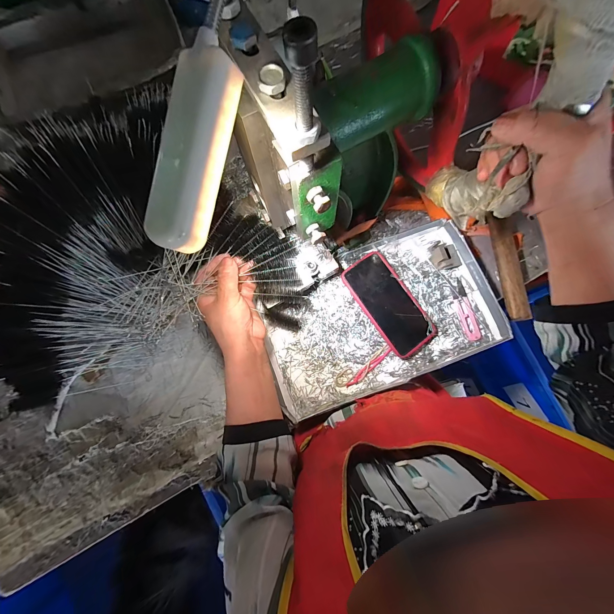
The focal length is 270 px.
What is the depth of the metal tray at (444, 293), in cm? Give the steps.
Opposite edges: (269, 358), (486, 278)
Actual size: about 36.4 cm
Apparent size = sqrt((486 - 269)^2 + (358 - 278)^2) = 231 px
Distance = focal length * actual size / apparent size = 270 * 36.4 / 231 = 42.5 cm
